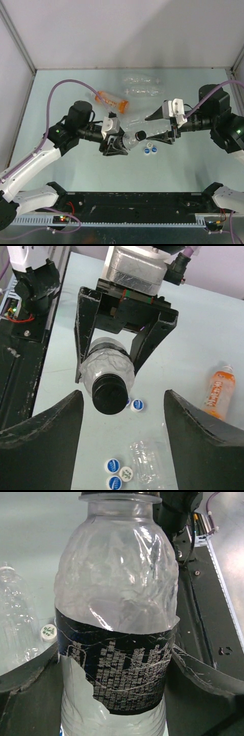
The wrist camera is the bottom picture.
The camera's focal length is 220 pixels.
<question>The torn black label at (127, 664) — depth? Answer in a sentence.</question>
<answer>The scene depth at the torn black label at (127, 664) is 9.0 centimeters.</answer>
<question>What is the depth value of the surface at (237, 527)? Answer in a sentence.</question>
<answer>Seen from the camera, the surface at (237, 527) lies at a depth of 51.1 centimeters.</answer>
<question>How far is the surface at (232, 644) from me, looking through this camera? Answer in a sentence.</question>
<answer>From where the picture was taken, the surface at (232, 644) is about 38.7 centimeters away.</answer>
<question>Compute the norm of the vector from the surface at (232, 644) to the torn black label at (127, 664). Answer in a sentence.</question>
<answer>The actual distance between the surface at (232, 644) and the torn black label at (127, 664) is close to 35.6 centimeters.</answer>
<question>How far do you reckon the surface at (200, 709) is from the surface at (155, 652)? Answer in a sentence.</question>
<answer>The surface at (155, 652) lies at a distance from the surface at (200, 709) of about 3.0 centimeters.</answer>
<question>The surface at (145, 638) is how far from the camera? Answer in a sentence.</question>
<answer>The z-distance from the camera to the surface at (145, 638) is 8.8 centimeters.</answer>
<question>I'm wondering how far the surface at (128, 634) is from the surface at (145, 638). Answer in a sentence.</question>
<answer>The vector from the surface at (145, 638) to the surface at (128, 634) has a length of 0.7 centimeters.</answer>
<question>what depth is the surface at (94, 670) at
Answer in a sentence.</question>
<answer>The photo places the surface at (94, 670) at a depth of 9.2 centimeters.</answer>
